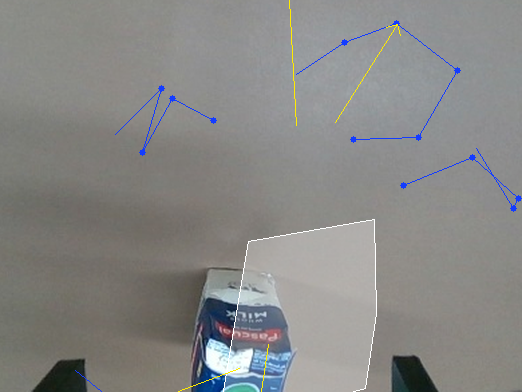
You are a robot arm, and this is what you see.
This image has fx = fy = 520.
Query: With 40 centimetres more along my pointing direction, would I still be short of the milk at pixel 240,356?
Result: no
